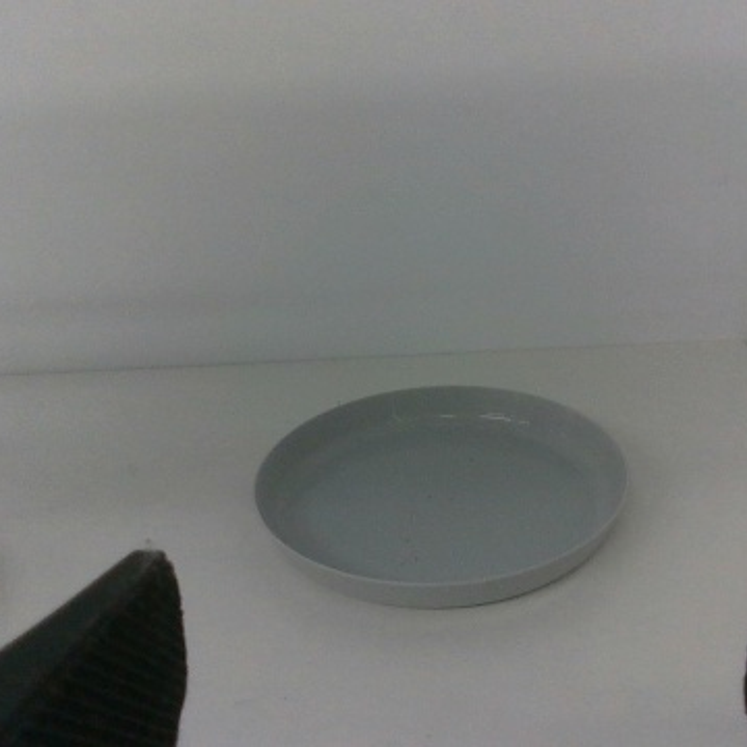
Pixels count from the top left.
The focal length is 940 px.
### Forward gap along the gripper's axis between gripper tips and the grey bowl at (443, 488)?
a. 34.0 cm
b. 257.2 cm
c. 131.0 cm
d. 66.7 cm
a. 34.0 cm

